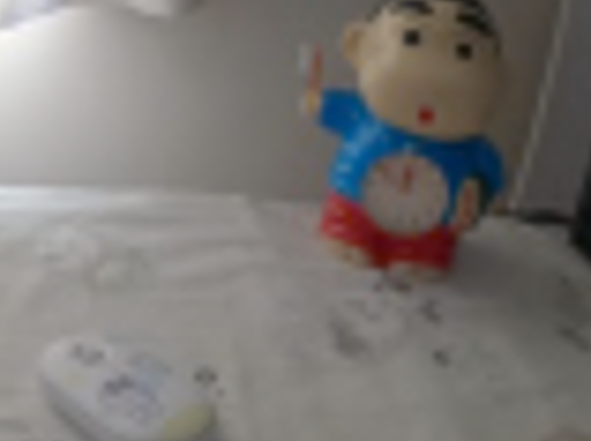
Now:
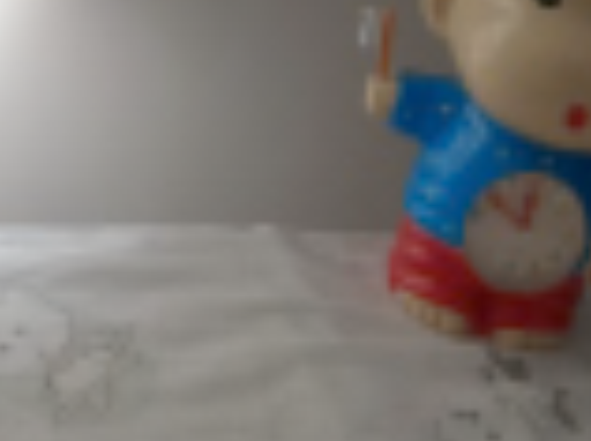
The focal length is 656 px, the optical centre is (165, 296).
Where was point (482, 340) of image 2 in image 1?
[380, 269]
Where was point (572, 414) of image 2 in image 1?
[438, 314]
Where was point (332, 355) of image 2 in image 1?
[271, 269]
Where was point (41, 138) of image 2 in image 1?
[74, 132]
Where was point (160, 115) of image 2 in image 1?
[167, 118]
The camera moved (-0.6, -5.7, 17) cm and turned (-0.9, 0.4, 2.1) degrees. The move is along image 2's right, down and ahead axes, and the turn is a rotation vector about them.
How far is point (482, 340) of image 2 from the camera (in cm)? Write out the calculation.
Match in image 1: (380, 269)
Lens distortion: too large to triangulate
Estimated depth ~ 31.7 cm
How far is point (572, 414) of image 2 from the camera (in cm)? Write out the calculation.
Match in image 1: (438, 314)
Lens distortion: too large to triangulate
Estimated depth ~ 27.2 cm
